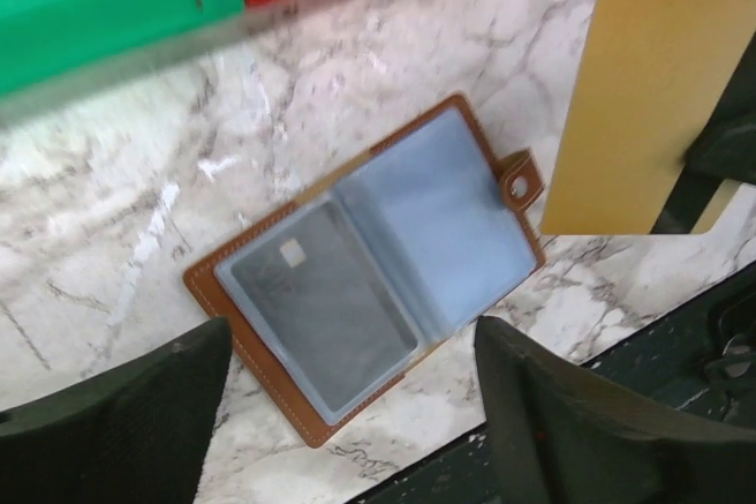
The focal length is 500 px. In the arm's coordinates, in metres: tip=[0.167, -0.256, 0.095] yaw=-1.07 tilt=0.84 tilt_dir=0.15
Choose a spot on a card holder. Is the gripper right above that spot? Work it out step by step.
Card holder: at (377, 263)
Going straight down, the gripper lands at: (295, 291)
Offset right in the picture ≈ 0.039 m
Offset up in the picture ≈ 0.011 m
Picture right, in the arm's axes = (cos(yaw), sin(yaw)) = (cos(-1.07), sin(-1.07)) = (0.480, -0.877)
Picture up, in the arm's axes = (-sin(yaw), cos(yaw)) = (0.877, 0.480)
Move = offset right × picture right + offset up × picture up = 0.039 × (0.480, -0.877) + 0.011 × (0.877, 0.480) = (0.028, -0.029) m
Goal = tip + move = (0.167, -0.256) + (0.028, -0.029) = (0.195, -0.285) m
Length of the move = √(0.028² + (-0.029)²) = 0.040 m
Lined up (within 0.02 m)? 0.040 ≥ 0.02, so no
